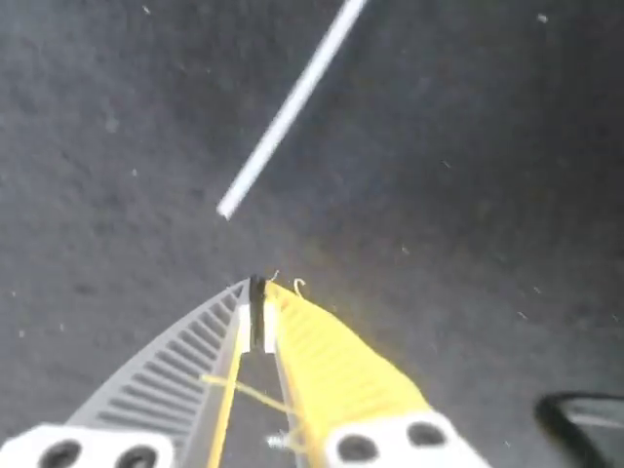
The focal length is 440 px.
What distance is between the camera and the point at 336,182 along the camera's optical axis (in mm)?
143

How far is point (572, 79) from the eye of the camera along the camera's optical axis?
0.435 feet

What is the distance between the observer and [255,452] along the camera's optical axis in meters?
0.197

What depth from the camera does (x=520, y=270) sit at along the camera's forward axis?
16.3cm

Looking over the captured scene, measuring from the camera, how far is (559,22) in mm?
125

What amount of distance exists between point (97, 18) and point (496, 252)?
145 mm

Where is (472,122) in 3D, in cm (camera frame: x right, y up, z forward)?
(5.3, 3.2, 13.7)

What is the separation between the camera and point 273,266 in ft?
0.508

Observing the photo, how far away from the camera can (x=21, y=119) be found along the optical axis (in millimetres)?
129

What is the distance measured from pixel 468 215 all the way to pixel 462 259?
0.017m

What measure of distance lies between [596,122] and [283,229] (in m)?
0.105

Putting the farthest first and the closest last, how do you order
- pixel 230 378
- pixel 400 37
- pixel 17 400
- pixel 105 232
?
1. pixel 17 400
2. pixel 105 232
3. pixel 400 37
4. pixel 230 378

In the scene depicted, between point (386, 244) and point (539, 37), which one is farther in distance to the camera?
point (386, 244)

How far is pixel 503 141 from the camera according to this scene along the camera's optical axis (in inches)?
5.52

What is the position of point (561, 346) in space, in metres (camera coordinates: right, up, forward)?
(0.106, -0.049, 0.181)

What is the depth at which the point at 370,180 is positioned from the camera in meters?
0.143

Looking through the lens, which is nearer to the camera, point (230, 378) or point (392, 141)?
point (230, 378)

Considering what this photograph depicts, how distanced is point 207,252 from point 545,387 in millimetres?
155

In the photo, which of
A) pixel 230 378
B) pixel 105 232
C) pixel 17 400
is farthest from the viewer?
pixel 17 400

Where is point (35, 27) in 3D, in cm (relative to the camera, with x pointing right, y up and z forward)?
(-7.1, 5.3, 11.9)

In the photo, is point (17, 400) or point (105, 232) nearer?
point (105, 232)

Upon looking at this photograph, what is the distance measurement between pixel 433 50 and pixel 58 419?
195 mm

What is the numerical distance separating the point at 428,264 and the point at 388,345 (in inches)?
1.50
